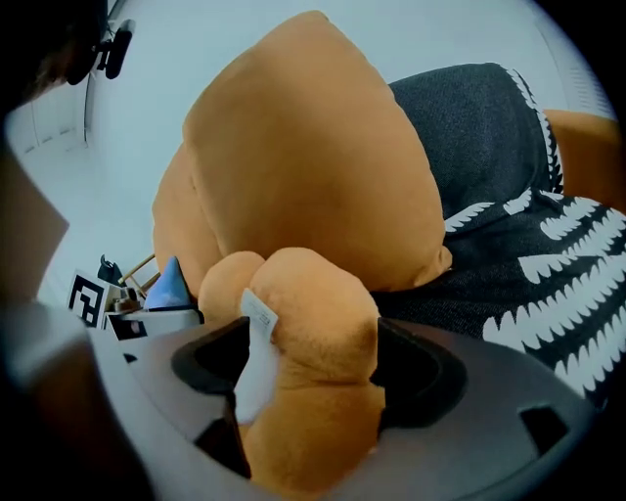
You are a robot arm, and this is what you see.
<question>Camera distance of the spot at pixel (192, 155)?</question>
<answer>21.6 centimeters</answer>
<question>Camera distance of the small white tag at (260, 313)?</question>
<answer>10.9 centimeters</answer>
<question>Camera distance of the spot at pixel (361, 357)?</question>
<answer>9.0 centimeters</answer>
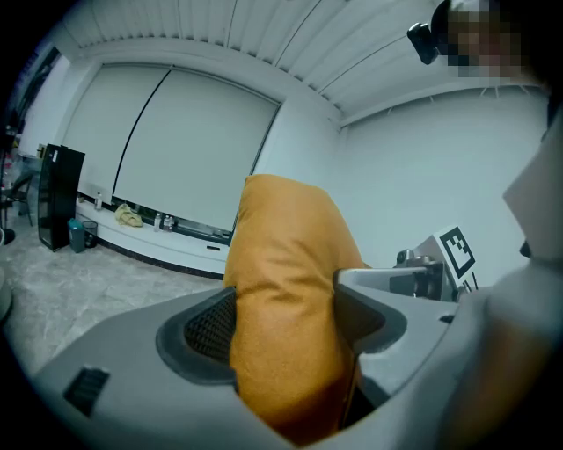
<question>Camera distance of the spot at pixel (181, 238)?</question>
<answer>136.5 centimeters</answer>
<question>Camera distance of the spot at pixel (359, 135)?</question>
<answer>151.6 centimeters</answer>
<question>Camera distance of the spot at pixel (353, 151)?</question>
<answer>156.7 centimeters</answer>
